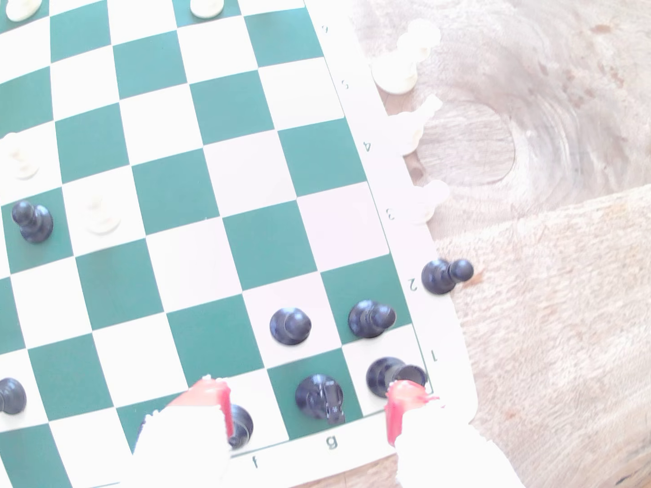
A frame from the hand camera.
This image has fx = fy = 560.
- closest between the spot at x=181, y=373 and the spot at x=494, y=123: spot at x=181, y=373
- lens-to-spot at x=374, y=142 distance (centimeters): 24
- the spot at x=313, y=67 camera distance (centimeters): 23
